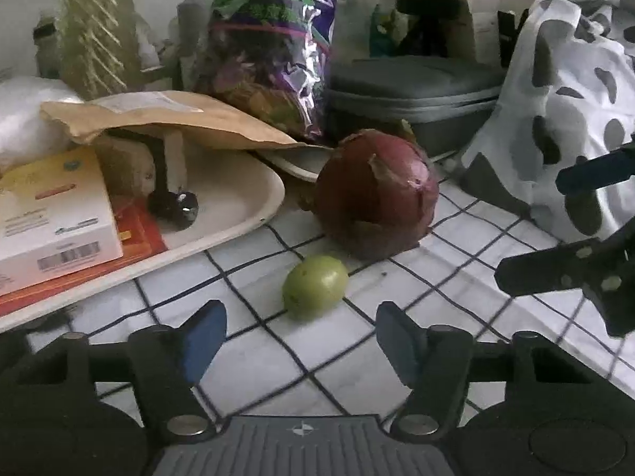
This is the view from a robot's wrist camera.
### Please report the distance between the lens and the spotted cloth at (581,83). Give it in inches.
11.7 in.

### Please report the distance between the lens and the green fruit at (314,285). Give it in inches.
7.4 in.

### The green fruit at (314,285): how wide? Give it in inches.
1.4 in.

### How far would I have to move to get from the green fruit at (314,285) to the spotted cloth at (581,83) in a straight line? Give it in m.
0.334 m.

